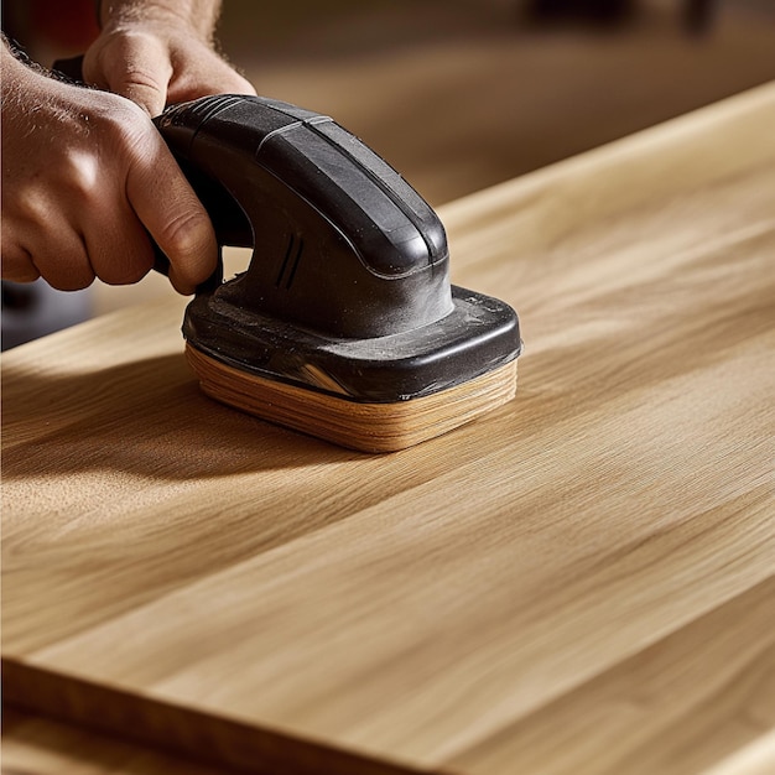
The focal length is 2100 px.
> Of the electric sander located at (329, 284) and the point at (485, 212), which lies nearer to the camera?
electric sander located at (329, 284)
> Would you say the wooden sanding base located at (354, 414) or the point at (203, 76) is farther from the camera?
point at (203, 76)
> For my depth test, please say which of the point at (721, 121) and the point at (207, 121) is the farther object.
point at (721, 121)
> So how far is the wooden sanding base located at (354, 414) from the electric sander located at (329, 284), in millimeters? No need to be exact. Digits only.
54
